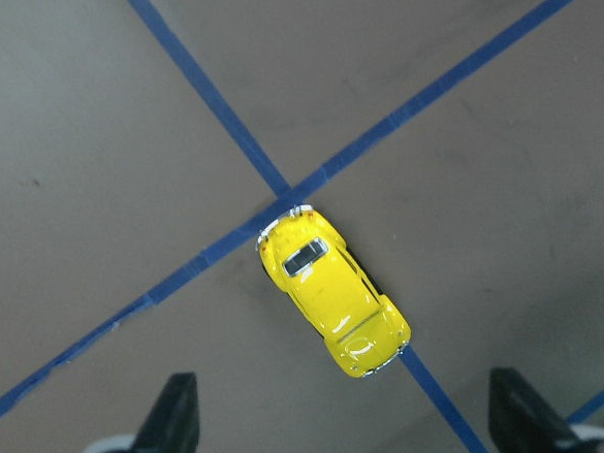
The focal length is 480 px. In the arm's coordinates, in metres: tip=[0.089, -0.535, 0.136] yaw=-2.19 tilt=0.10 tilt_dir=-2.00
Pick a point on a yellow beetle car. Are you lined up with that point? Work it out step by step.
Yellow beetle car: pixel (308, 260)
Going straight down, the gripper lands at: (309, 303)
Gap right in the picture ≈ 0.001 m
Gap up in the picture ≈ 0.023 m
Picture right, in the arm's axes = (cos(yaw), sin(yaw)) = (cos(-2.19), sin(-2.19)) = (-0.580, -0.814)
Picture up, in the arm's axes = (-sin(yaw), cos(yaw)) = (0.814, -0.580)
Move = gap right × picture right + gap up × picture up = 0.001 × (-0.580, -0.814) + 0.023 × (0.814, -0.580) = (0.018, -0.014) m
Goal = tip + move = (0.089, -0.535) + (0.018, -0.014) = (0.107, -0.549) m
Length of the move = √(0.018² + (-0.014)²) = 0.023 m
Lined up (within 0.02 m)? 0.023 ≥ 0.02, so no
